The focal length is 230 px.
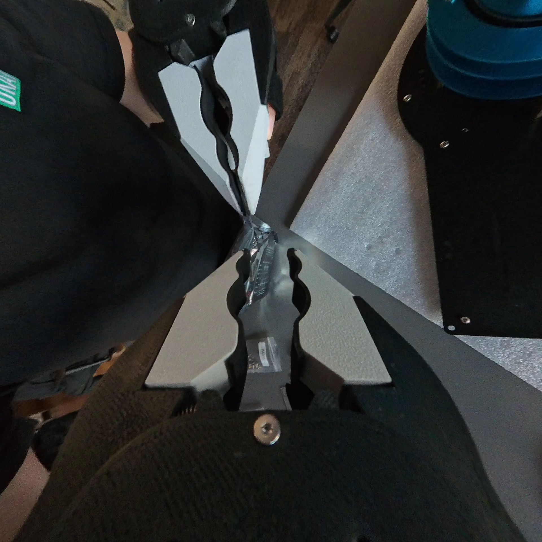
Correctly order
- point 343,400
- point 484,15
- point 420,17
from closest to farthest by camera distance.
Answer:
point 343,400 → point 484,15 → point 420,17

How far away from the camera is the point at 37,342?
0.774 feet

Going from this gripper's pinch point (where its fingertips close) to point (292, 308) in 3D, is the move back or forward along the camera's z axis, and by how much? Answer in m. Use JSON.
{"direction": "forward", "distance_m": 0.115}

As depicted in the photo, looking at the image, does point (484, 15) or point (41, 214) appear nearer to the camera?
point (484, 15)

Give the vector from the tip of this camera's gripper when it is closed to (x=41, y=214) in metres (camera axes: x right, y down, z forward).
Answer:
(-0.216, -0.041, 0.063)

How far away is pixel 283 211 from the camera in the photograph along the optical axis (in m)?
0.28

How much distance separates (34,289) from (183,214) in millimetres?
174

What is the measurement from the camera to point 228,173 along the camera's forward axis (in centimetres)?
14.8

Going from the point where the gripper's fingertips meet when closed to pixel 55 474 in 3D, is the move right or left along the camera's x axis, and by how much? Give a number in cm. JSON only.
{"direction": "left", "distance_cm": 4.3}

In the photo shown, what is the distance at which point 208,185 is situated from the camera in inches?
14.61

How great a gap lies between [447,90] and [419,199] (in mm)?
87

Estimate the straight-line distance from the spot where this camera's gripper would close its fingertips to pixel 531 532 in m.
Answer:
0.27

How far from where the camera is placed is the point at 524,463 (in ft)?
0.53

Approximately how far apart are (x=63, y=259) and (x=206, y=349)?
25.0 centimetres

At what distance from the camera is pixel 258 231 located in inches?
6.63

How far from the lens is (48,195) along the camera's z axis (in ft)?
0.72

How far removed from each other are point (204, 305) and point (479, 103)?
249mm

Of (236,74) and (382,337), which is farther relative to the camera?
(236,74)

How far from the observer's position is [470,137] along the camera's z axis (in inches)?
6.96

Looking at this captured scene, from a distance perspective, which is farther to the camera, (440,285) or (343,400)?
(440,285)

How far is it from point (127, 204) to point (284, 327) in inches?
9.28

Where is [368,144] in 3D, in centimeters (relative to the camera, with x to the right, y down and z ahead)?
(9.6, -12.5, 22.5)

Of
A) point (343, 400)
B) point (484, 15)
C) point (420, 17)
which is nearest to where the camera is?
point (343, 400)

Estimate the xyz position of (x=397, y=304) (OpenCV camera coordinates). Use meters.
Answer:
(0.116, 0.031, 0.208)

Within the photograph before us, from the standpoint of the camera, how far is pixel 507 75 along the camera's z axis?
4.86 inches

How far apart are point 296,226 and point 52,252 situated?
0.25 meters

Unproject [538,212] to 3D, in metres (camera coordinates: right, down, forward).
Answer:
(0.184, -0.040, 0.156)
